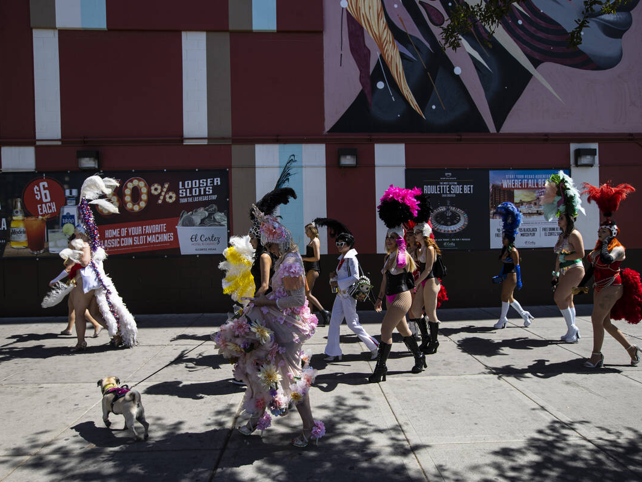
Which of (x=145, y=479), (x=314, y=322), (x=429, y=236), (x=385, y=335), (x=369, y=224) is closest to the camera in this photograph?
(x=145, y=479)

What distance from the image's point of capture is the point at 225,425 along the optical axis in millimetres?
4293

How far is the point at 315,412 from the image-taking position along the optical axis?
457cm

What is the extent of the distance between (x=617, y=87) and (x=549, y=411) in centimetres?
863

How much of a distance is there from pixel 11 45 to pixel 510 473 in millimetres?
11141

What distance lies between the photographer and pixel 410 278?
5557 mm

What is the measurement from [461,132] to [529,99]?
5.53ft

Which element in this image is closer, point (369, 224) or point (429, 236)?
point (429, 236)

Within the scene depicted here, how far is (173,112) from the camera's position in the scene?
9550mm

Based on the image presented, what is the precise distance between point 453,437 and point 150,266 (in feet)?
23.9

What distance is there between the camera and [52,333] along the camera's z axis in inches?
319

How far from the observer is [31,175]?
370 inches

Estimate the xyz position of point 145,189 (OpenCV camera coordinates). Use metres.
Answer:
(-3.58, -1.05, 9.49)

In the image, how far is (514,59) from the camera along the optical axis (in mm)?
9957

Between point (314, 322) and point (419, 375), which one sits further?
point (419, 375)

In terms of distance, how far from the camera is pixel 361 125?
979 centimetres

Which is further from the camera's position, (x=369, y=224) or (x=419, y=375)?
(x=369, y=224)

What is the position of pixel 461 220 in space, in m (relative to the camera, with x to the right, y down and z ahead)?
(2.97, -0.43, 9.81)

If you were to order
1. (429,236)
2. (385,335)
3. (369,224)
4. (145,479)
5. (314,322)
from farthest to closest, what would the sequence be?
(369,224)
(429,236)
(385,335)
(314,322)
(145,479)

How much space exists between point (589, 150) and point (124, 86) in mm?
9822

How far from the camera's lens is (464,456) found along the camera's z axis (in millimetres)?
3625

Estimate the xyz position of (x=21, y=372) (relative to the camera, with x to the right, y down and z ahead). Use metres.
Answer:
(-3.84, 1.68, 5.99)

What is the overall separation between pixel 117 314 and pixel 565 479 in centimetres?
613
